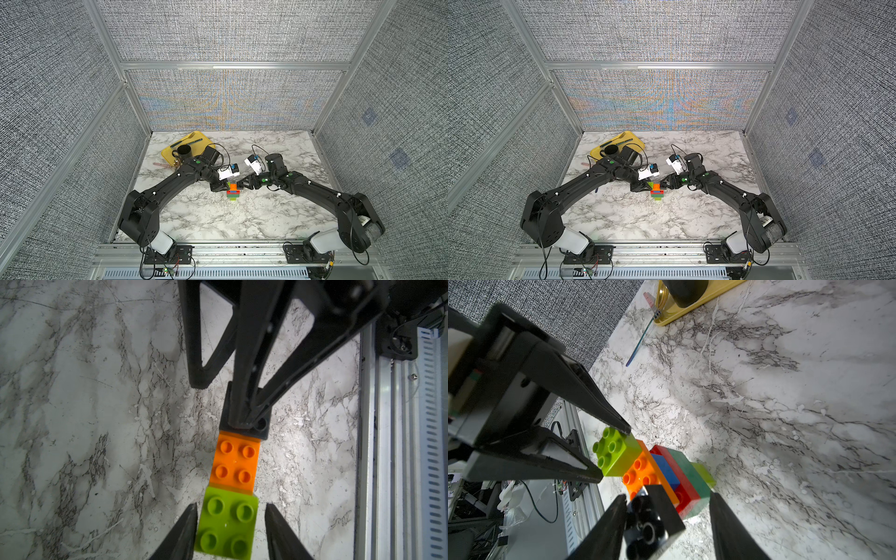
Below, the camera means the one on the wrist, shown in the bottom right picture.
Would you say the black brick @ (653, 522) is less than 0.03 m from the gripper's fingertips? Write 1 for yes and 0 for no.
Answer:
1
